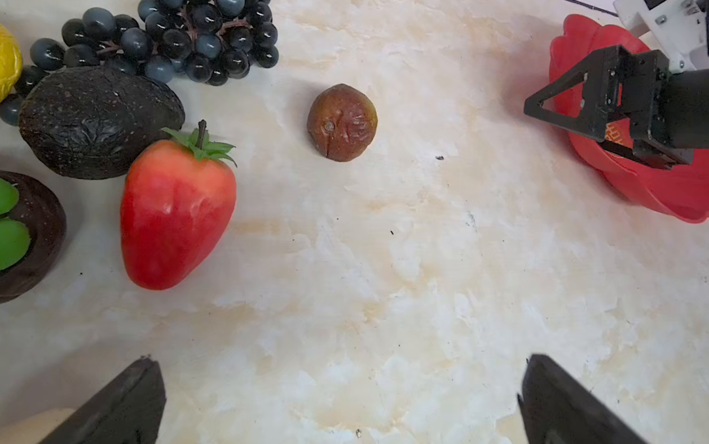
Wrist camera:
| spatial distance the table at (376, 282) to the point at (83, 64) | 223 mm |
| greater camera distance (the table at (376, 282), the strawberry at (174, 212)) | The table |
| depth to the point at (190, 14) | 230 mm |
